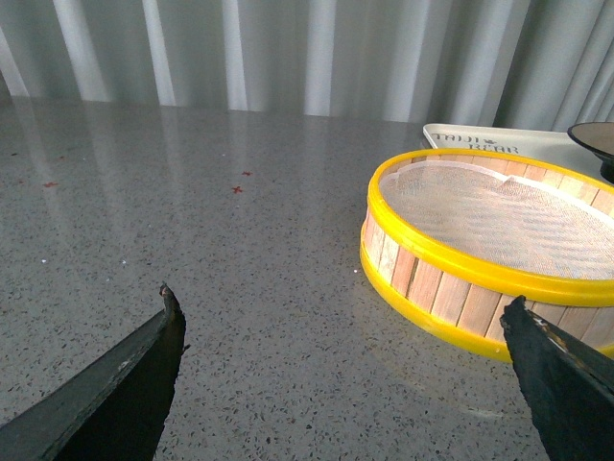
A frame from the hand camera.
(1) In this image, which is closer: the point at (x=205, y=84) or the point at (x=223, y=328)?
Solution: The point at (x=223, y=328).
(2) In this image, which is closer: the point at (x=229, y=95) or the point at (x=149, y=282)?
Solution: The point at (x=149, y=282).
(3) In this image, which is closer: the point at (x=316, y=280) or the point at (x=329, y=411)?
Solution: The point at (x=329, y=411).
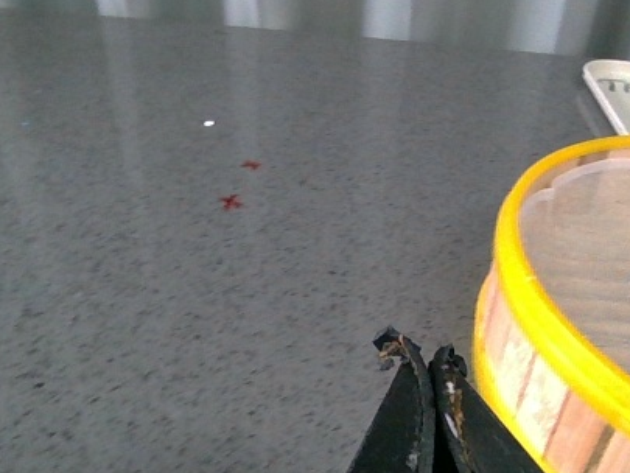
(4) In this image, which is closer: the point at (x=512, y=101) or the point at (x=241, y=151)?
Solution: The point at (x=241, y=151).
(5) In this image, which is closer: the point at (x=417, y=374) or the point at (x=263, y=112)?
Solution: The point at (x=417, y=374).
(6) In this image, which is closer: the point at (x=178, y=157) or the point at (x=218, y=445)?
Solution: The point at (x=218, y=445).
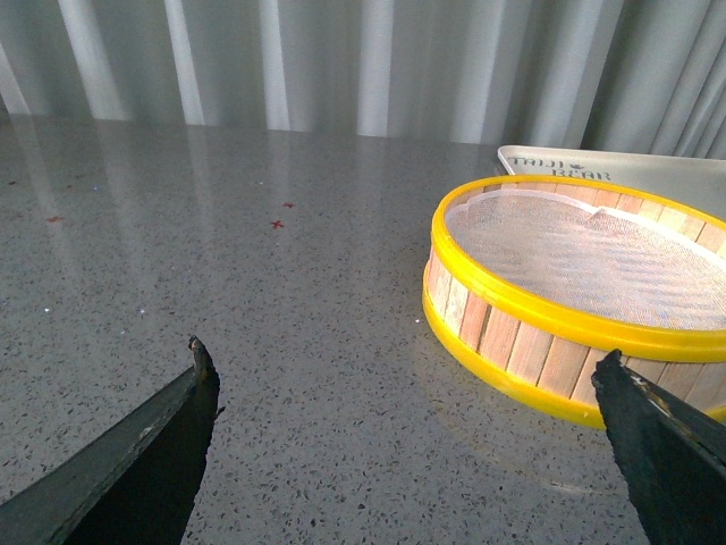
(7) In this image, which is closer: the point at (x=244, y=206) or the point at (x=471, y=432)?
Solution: The point at (x=471, y=432).
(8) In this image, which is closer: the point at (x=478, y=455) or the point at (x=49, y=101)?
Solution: The point at (x=478, y=455).
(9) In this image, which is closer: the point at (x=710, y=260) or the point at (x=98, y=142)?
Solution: The point at (x=710, y=260).
